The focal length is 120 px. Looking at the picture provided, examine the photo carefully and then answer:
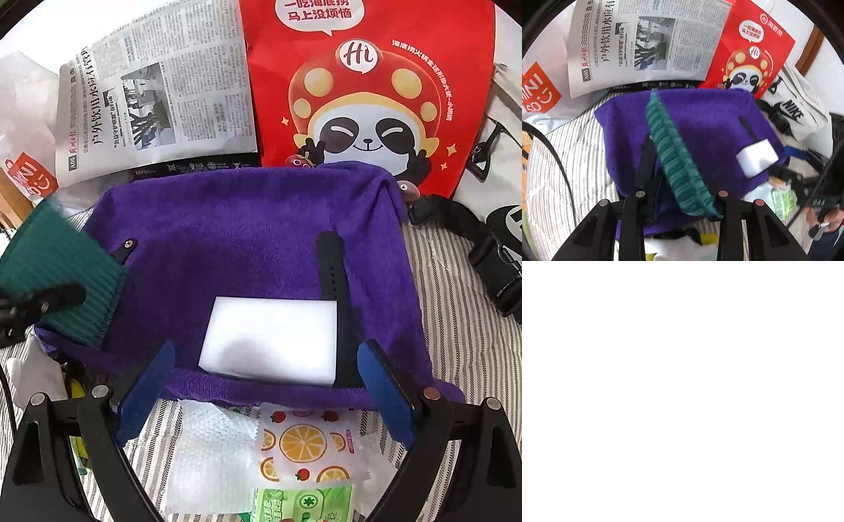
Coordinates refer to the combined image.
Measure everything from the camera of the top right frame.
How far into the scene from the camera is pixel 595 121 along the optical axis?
19.3 cm

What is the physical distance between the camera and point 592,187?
0.446ft

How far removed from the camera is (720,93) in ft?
0.86

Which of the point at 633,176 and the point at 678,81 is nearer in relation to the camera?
the point at 633,176

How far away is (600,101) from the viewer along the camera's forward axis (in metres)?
0.22

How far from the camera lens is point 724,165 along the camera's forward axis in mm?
197

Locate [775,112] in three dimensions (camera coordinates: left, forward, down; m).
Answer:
(-0.305, 0.307, -0.086)

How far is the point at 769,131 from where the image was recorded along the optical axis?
0.808ft

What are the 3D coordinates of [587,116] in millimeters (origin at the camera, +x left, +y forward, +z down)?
(190, 194, -48)

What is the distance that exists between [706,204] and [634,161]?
130 millimetres

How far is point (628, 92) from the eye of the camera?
0.25 m

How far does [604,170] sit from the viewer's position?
6.11 inches

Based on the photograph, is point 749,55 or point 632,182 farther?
point 749,55

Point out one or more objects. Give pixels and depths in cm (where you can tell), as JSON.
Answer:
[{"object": "teal ribbed cloth", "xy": [674, 160]}, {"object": "white sponge block", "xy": [756, 158], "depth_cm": 18.1}, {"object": "purple towel", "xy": [703, 120], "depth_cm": 24.0}]

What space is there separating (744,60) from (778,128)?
0.25 m

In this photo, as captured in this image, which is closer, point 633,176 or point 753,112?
point 633,176

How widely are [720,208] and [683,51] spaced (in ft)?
0.78

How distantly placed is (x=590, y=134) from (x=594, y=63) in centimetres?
12.2
